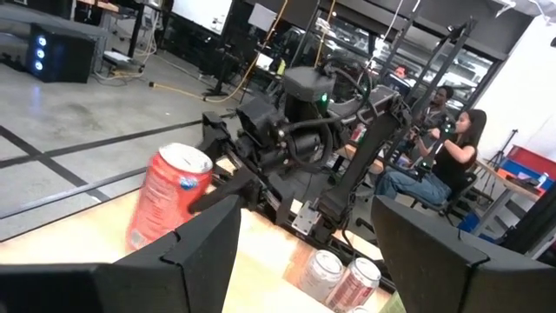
Q1. Align with the red can at (x=176, y=183): left or right?
A1. left

Q2. How far is the red can at (x=176, y=183) beyond where the jaws currently end, along the gripper axis? Answer in centimeters. Leave out the unit.
A2. 15.5

